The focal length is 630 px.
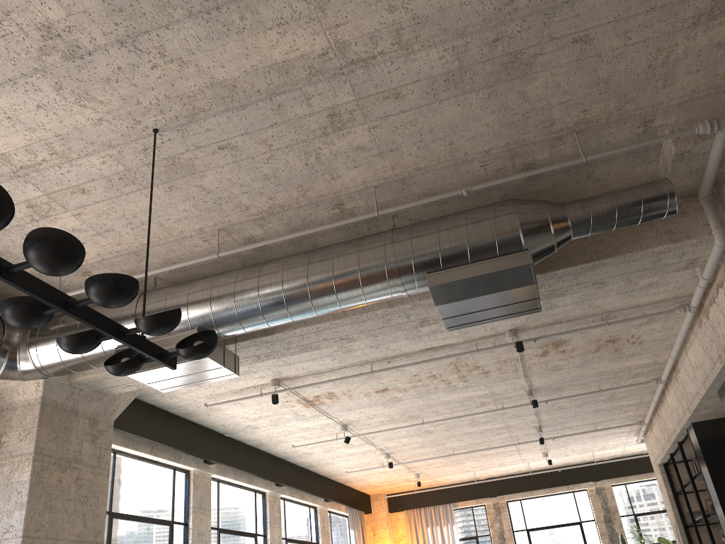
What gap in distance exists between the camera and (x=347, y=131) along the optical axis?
3.61m

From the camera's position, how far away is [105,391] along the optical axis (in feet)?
18.4

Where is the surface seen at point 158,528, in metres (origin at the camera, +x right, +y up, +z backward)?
(-2.32, -2.92, -7.14)

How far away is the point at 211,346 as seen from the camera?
2.89m

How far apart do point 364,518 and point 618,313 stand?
9.57 meters

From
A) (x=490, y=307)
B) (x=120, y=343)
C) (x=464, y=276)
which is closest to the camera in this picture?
(x=464, y=276)

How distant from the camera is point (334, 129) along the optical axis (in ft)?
11.8

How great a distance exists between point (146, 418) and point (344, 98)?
4942 millimetres

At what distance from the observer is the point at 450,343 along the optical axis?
252 inches

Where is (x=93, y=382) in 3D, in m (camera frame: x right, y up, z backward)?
(-2.30, -0.94, -5.37)

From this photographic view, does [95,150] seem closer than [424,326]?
Yes

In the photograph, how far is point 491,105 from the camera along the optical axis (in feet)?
11.6

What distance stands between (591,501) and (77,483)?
11461 millimetres

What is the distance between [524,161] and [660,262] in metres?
1.33

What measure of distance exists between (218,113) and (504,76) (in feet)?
5.07

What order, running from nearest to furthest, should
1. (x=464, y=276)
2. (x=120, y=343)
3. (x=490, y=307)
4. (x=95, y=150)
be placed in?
(x=95, y=150) → (x=464, y=276) → (x=490, y=307) → (x=120, y=343)

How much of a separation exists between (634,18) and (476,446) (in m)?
9.01

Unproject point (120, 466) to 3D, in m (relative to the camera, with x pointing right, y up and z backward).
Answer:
(-2.61, -2.10, -6.77)

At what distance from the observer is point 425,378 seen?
7.32 metres

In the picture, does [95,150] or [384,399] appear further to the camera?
[384,399]

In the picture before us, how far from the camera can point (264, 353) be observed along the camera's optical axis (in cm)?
520

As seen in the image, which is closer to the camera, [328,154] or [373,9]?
[373,9]

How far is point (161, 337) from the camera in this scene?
443 cm
